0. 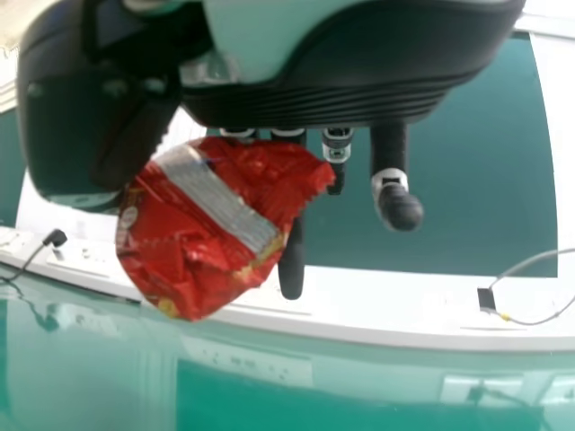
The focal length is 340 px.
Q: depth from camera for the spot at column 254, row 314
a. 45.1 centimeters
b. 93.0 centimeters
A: a. 45.1 centimeters
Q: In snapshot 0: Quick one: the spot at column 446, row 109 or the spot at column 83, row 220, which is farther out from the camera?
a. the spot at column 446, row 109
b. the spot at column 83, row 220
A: b. the spot at column 83, row 220
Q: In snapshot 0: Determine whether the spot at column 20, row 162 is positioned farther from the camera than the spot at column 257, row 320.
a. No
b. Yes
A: b. Yes
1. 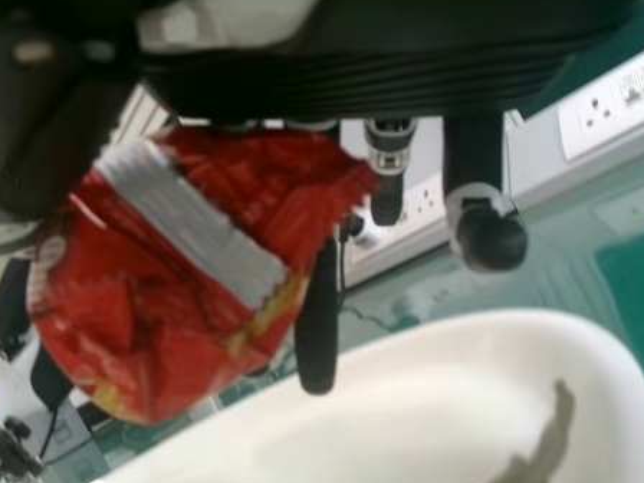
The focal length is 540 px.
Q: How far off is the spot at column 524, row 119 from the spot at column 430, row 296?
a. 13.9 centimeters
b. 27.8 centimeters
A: b. 27.8 centimeters
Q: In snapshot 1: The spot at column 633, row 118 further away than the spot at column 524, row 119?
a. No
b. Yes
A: a. No
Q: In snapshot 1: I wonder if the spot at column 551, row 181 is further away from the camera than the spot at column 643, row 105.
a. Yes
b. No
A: a. Yes
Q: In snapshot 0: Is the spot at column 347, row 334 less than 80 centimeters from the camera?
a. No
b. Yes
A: b. Yes
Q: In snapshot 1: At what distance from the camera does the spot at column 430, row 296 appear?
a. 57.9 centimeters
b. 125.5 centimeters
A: a. 57.9 centimeters
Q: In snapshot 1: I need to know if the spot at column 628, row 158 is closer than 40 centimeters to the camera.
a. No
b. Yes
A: a. No
